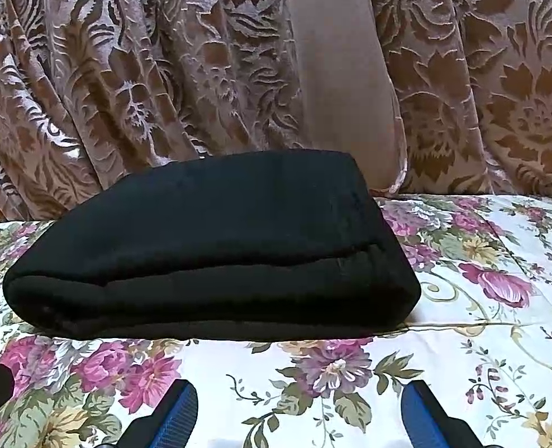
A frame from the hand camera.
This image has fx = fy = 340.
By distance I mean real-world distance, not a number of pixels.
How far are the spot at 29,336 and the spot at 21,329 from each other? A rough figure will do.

0.02 m.

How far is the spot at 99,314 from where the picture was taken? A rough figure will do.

0.20 m.

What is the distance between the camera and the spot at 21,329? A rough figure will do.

0.22 m.

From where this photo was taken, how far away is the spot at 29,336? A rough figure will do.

0.21 m.

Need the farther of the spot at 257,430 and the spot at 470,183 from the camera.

The spot at 470,183.

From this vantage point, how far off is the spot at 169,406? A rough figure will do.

0.09 m.

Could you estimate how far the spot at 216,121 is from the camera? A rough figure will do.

0.44 m.

